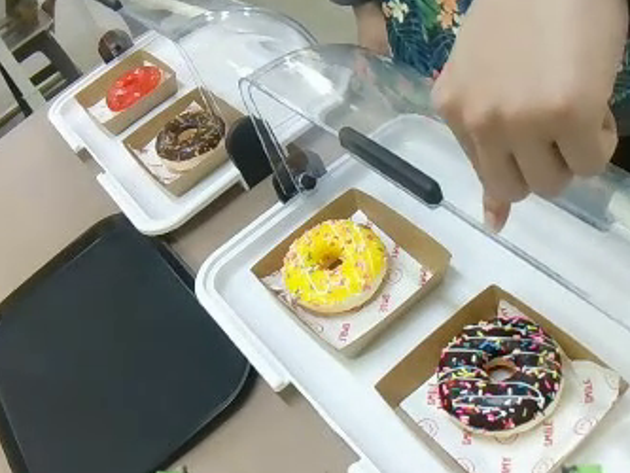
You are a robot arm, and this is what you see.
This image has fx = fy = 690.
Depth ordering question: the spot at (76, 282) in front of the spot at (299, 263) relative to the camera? no
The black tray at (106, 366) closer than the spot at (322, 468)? no
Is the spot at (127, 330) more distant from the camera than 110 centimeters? no
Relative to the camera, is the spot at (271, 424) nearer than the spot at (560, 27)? no
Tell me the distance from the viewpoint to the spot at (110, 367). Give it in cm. about 65.8 centimeters
